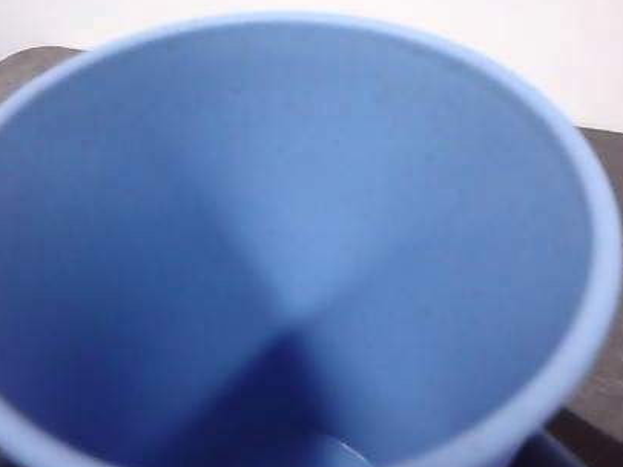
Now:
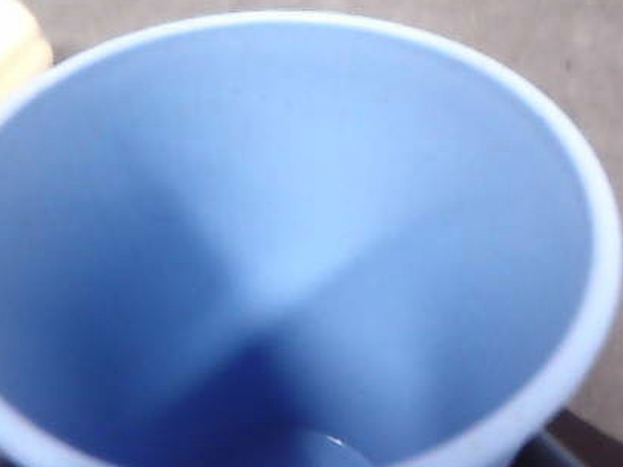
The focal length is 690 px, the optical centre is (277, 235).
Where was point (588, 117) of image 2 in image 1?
hidden
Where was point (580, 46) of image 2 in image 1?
hidden
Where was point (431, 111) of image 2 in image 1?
moved
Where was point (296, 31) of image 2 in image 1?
moved
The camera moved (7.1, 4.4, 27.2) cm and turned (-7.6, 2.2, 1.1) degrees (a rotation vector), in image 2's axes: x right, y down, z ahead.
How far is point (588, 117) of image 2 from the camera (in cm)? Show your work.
In image 1: hidden, so can't triangulate
Estimated depth ≈ 28.2 cm
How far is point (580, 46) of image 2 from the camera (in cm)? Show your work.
In image 1: hidden, so can't triangulate
Estimated depth ≈ 32.0 cm
